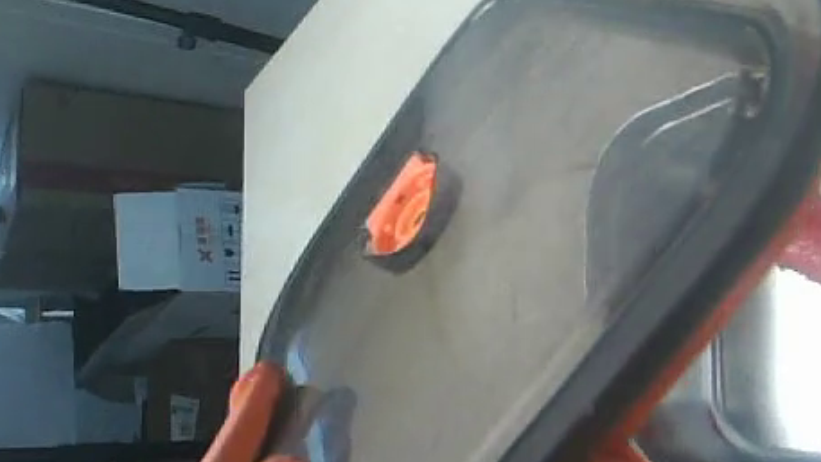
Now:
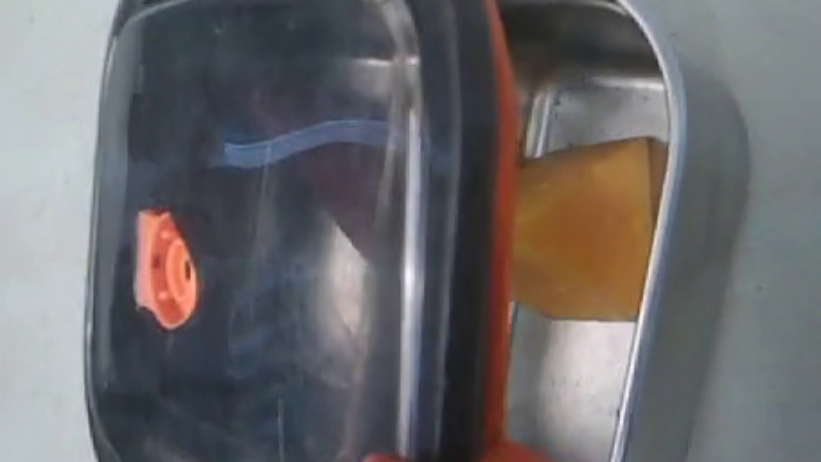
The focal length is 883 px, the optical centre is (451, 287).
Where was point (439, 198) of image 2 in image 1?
moved
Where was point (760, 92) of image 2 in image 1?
out of view
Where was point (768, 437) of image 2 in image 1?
out of view
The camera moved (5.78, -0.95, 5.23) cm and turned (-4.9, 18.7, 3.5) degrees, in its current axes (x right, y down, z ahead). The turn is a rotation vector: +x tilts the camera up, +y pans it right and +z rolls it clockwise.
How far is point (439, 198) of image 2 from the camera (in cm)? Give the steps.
Same point in image 1: it moved, so can't triangulate
Estimated depth: about 11.0 cm
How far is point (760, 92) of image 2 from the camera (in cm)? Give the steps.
Same point in image 1: out of view, so can't triangulate
Estimated depth: about 22.1 cm
